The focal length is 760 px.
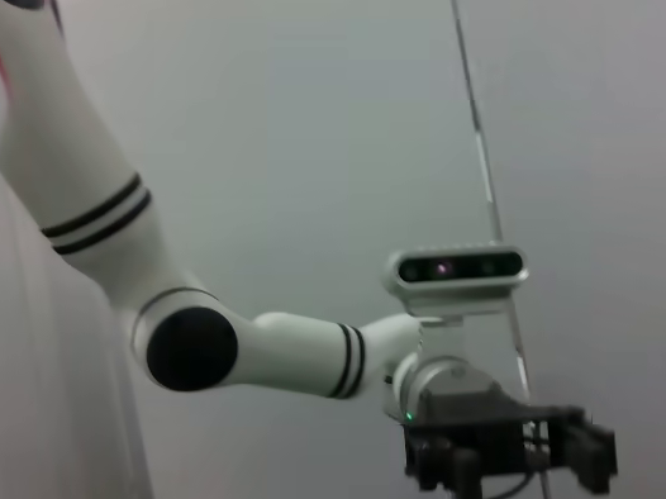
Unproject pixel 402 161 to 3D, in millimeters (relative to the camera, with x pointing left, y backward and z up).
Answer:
(-65, -724, 84)

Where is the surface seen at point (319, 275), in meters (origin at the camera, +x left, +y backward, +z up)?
(0.013, -0.726, -0.025)

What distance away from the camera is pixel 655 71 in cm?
72.5

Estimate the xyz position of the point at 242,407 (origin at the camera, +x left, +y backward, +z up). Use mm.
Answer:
(86, -738, -151)

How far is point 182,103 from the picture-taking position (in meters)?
0.726

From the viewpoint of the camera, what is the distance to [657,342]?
28.68 inches

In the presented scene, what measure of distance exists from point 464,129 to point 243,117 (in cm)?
20.9

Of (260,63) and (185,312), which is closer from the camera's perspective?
(185,312)

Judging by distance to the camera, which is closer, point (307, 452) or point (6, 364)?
point (307, 452)

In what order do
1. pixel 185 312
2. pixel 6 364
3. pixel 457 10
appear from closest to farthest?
pixel 185 312 → pixel 457 10 → pixel 6 364

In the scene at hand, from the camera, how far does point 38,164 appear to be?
1.433ft

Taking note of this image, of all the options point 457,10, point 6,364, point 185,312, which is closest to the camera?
point 185,312

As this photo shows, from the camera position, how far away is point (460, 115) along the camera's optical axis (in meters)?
0.724

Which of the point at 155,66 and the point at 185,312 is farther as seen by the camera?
the point at 155,66

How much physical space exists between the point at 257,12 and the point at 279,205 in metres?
0.183

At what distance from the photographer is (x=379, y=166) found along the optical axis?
72.4 cm

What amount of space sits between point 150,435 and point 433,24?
18.90 inches

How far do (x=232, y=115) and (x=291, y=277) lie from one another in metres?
0.163

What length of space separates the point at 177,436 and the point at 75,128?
1.281ft

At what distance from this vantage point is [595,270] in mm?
727

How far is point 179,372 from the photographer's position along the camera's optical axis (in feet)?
1.553

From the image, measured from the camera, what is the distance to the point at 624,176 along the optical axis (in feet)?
2.379

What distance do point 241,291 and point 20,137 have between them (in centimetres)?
32.5
